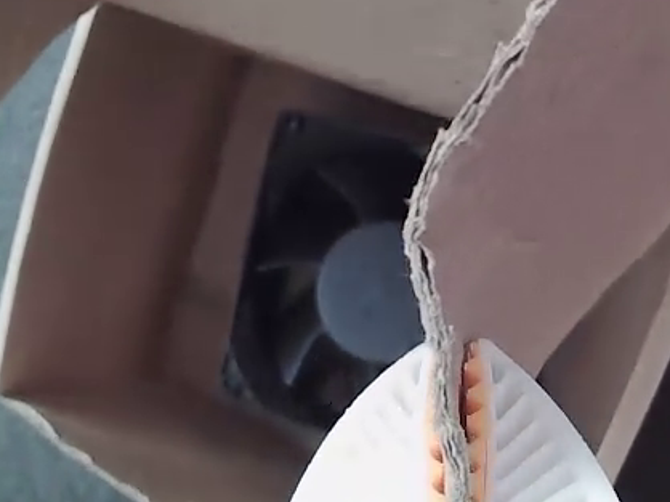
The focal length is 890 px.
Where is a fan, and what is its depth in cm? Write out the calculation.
Position in the image: (327, 311)
Endpoints: (311, 421), (365, 131)
Size in the image = sqrt((365 - 311)^2 + (421 - 131)^2) = 295 px
True size: about 9.1 cm
Depth = focal length * true size / size in the image = 890 * 9.1 / 295 = 27.5 cm
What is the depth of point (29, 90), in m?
0.345
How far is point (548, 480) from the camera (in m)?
0.117
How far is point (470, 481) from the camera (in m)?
0.117
